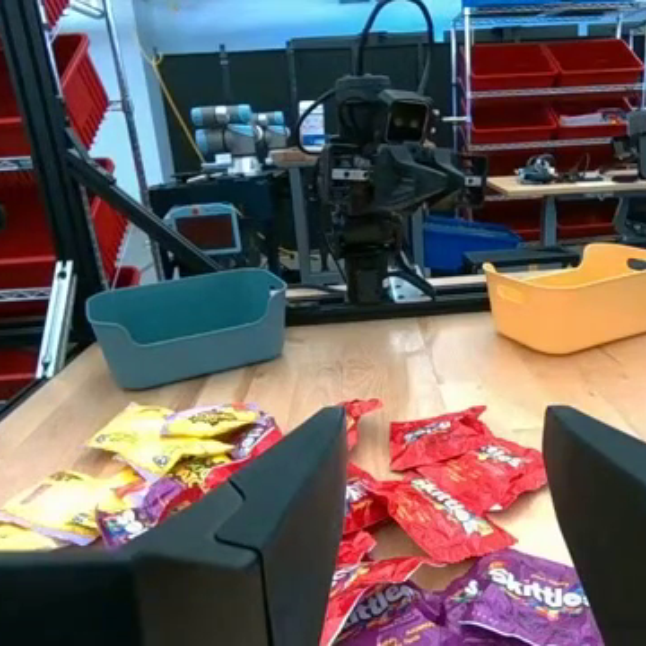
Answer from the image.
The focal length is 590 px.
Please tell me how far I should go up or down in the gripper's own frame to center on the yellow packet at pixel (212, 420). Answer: Shift 18.4cm down.
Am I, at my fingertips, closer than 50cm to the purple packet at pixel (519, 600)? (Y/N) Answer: Y.
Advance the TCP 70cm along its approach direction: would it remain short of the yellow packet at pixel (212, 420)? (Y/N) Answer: N.
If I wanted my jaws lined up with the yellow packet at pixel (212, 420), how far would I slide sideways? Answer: I'd say 15.9cm to the left.
